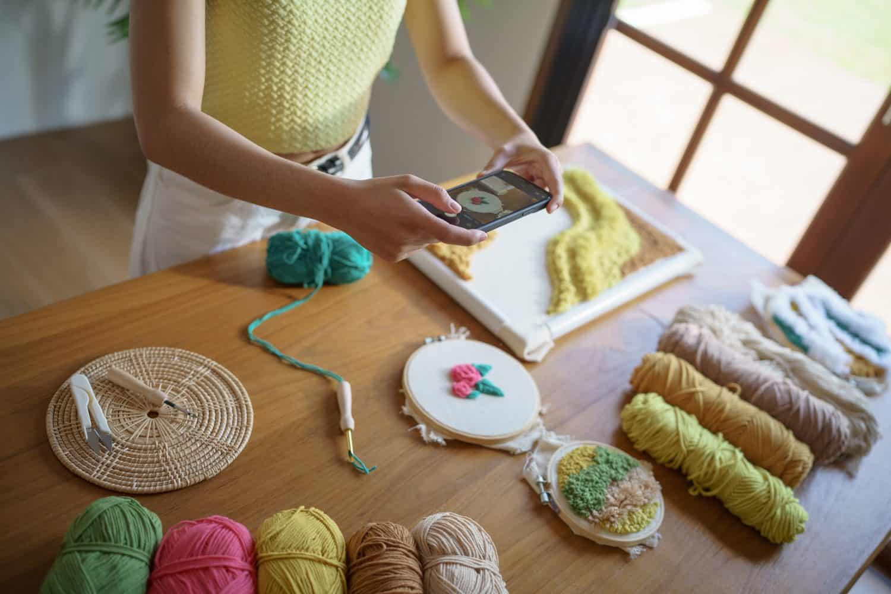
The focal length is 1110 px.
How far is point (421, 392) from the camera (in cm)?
132.8
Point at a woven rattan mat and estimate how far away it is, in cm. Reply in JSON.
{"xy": [160, 433], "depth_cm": 120.8}
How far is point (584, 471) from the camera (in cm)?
127.7
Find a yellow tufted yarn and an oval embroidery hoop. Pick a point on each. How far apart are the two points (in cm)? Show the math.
Yellow tufted yarn: pixel (714, 467), depth ~ 131.2 cm
Oval embroidery hoop: pixel (471, 411), depth ~ 132.2 cm
Difference across the image ~ 29.4 cm
Depth difference = 132.2 - 131.2 = 1.0 cm
Distance = sqrt(difference across the image**2 + depth difference**2) = sqrt(29.4**2 + 1.0**2) = 29.4 cm
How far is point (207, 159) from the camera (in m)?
1.18
